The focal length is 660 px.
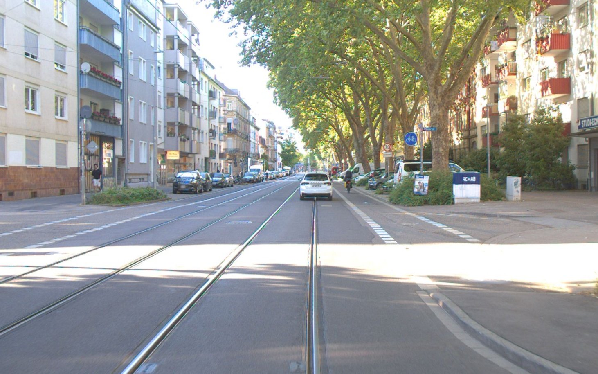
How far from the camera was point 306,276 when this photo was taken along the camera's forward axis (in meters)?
9.61

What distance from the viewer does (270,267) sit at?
10624mm

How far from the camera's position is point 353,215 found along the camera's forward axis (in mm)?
22766

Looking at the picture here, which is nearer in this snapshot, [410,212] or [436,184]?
[410,212]

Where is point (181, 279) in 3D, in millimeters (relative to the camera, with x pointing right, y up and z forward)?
(-1673, -1263, 9548)

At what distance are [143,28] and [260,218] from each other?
4179 cm

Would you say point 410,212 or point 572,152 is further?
point 572,152

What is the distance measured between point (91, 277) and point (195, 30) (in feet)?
230

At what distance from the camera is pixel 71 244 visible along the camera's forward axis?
14.6 meters

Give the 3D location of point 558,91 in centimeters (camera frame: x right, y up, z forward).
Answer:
(1707, 595, 4270)

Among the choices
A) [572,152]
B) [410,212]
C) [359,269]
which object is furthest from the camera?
[572,152]

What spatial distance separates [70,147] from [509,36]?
35749 millimetres

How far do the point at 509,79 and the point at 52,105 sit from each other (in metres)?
37.8

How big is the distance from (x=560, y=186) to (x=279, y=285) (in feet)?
115

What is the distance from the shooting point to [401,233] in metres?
16.3

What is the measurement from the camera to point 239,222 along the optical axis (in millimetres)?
19793

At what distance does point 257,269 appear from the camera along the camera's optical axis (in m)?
10.3

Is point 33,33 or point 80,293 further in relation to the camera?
point 33,33

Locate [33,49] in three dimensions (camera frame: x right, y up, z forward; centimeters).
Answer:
(-1438, 710, 3612)

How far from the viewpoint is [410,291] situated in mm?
8713

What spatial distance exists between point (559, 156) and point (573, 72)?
6.10 m

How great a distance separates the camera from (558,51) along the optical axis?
4369 cm

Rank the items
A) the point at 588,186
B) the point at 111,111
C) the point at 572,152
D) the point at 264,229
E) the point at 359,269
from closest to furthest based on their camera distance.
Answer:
the point at 359,269 < the point at 264,229 < the point at 588,186 < the point at 572,152 < the point at 111,111
